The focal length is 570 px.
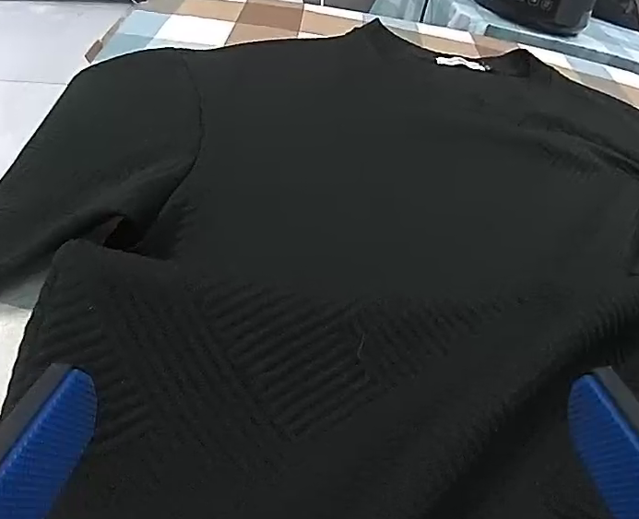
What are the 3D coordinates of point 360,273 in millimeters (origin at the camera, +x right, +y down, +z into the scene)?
(23, 8, 316)

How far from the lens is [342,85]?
49.3 cm

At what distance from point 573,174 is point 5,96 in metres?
1.394

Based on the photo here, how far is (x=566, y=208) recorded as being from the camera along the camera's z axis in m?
0.402

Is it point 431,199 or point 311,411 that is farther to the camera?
point 431,199

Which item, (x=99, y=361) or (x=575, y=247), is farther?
(x=575, y=247)

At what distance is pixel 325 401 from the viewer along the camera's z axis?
24.3cm

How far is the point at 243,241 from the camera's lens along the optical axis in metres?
0.320

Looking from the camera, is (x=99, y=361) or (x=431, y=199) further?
(x=431, y=199)

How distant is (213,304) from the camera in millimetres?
260

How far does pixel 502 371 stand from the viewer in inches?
10.00

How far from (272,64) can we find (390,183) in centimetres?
19.0

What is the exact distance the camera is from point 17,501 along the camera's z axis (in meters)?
0.079

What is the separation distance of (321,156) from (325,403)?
0.697ft

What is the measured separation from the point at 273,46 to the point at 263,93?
0.348 ft

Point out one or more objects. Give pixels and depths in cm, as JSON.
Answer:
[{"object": "black tee", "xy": [393, 217], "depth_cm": 36.6}]

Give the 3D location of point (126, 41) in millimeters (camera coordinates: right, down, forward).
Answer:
(-206, -227, 541)

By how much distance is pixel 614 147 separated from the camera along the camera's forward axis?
493 mm
